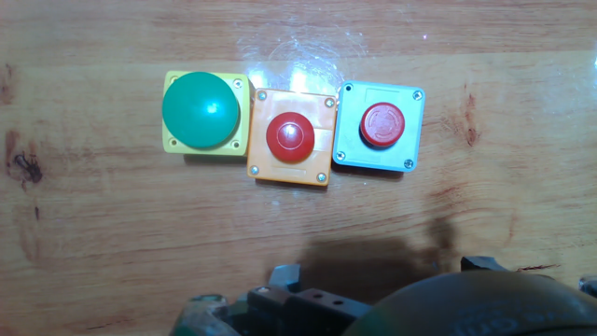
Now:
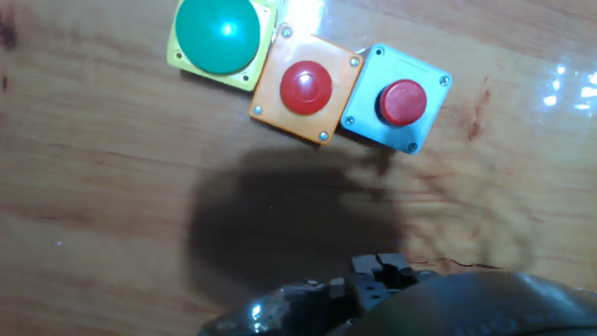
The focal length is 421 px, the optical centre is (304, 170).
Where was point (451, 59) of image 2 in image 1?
[425, 77]
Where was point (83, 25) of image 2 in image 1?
[93, 143]
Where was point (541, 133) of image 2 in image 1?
[539, 120]
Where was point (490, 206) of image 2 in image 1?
[514, 205]
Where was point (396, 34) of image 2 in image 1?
[367, 70]
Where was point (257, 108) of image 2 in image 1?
[254, 169]
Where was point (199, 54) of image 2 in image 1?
[189, 135]
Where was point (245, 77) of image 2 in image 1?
[236, 144]
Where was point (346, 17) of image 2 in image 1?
[317, 69]
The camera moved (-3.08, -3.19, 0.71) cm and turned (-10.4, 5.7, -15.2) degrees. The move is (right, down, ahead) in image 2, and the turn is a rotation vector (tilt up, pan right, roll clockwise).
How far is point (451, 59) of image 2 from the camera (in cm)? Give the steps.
Same point in image 1: (425, 77)
Lens distortion: small
Corrected for the turn = (425, 77) rotated by (10.4, -5.7, 15.2) degrees = (417, 28)
Disparity in x = 417 - 451 = -34 px
Pixels from centre = 417 - 304 = 113 px
Depth = (focal length * move right - pixels from centre * move ahead) / disparity = (421 * (-3.08) - 113 * 0.71) / (-34) = (-1296.68 - 80.23) / (-34) = -1376.91 / (-34) = 40.5 cm
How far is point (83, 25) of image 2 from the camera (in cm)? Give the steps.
Same point in image 1: (93, 143)
Lens distortion: small
Corrected for the turn = (93, 143) rotated by (10.4, -5.7, 15.2) degrees = (54, -5)
Disparity in y = -5 - 25 = -30 px
Pixels from centre = -5 - 170 = -175 px
Depth = (focal length * move down - pixels from centre * move ahead) / disparity = (421 * (-3.19) - (-175) * 0.71) / (-30) = (-1342.99 - (-124.25)) / (-30) = -1218.74 / (-30) = 40.6 cm
